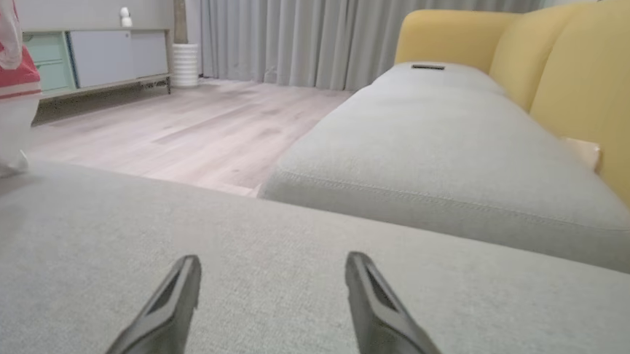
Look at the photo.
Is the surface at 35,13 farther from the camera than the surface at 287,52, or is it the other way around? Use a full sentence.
Of the surface at 35,13 and the surface at 287,52, the one farther from the camera is the surface at 287,52.

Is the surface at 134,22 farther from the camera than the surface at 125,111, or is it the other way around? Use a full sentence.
Of the surface at 134,22 and the surface at 125,111, the one farther from the camera is the surface at 134,22.

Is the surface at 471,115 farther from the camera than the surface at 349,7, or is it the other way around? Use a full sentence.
Of the surface at 471,115 and the surface at 349,7, the one farther from the camera is the surface at 349,7.

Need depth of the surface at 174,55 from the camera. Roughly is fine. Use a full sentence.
The surface at 174,55 appears at a camera distance of 3.2 m.

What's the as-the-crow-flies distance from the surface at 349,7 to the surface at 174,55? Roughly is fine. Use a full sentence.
The actual distance between the surface at 349,7 and the surface at 174,55 is close to 1.6 m.

